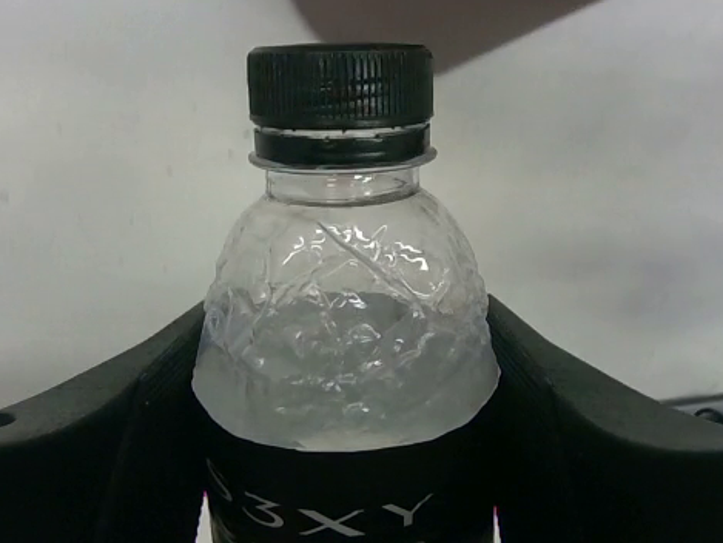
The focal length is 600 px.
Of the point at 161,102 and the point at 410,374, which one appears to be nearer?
the point at 410,374

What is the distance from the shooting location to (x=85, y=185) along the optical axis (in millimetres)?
338

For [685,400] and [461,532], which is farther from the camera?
[685,400]

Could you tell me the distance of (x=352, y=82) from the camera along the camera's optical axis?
9.5 centimetres

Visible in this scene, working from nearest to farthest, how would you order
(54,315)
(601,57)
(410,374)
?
(410,374) < (54,315) < (601,57)

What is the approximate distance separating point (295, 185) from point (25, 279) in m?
0.287

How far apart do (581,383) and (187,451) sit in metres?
0.068

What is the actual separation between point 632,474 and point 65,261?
1.100 feet

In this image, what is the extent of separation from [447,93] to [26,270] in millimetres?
278

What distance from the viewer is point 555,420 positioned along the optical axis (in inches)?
3.31

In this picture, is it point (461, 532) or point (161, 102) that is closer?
point (461, 532)

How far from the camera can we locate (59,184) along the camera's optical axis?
334mm

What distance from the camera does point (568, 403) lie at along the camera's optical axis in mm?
82

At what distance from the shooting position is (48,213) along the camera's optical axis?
0.333 meters

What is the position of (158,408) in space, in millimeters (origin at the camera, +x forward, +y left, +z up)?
(96, 32, -21)

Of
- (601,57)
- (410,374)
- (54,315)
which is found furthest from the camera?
(601,57)

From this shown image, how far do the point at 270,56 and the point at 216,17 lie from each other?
11.55 inches

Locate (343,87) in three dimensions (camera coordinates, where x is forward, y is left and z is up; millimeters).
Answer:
(95, 3, 29)

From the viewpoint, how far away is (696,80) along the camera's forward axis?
465 millimetres

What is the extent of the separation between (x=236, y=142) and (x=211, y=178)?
0.026m

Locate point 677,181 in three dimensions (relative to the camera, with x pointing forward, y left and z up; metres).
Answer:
(0.461, -0.249, 0.071)

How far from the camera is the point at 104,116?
1.116 ft

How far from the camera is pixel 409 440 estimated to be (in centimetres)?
9.6
